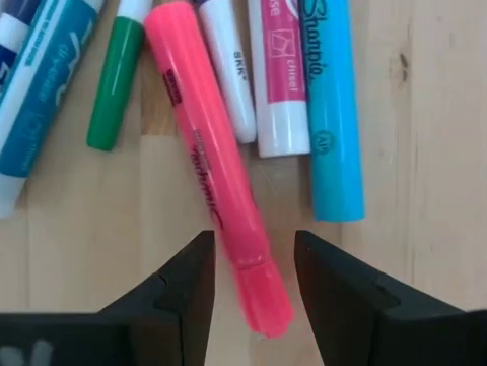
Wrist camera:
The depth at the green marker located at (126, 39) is 11.4 centimeters.
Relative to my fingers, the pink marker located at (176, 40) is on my left.
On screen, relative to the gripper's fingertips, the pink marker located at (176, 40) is higher.
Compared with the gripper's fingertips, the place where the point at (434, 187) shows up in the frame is higher.
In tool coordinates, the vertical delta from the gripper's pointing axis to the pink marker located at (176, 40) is 6.2 centimeters up.
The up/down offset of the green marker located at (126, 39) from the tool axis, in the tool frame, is 6.3 centimeters up.
